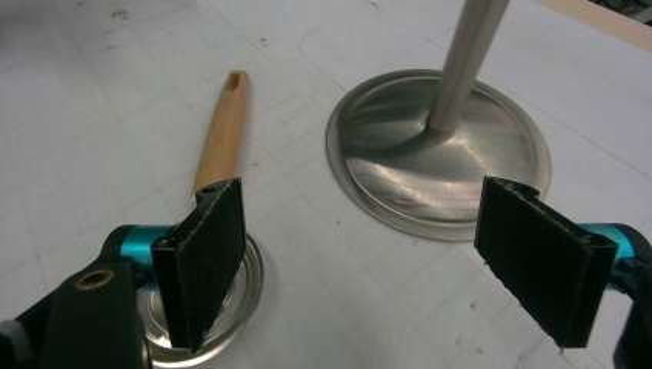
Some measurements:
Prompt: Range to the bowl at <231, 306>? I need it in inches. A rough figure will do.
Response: 6 in

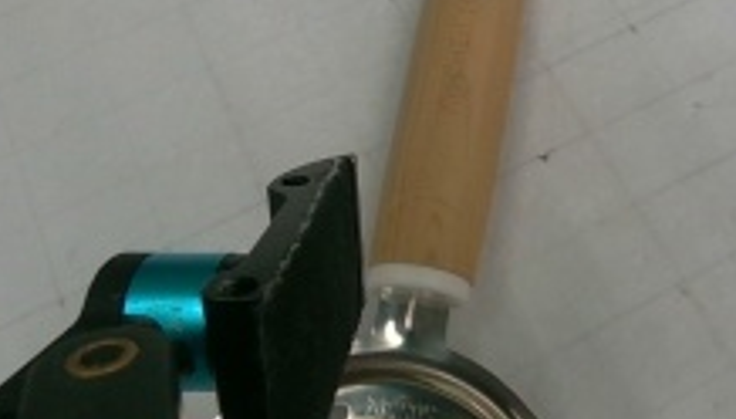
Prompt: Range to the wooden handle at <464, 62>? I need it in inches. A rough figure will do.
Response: 6 in

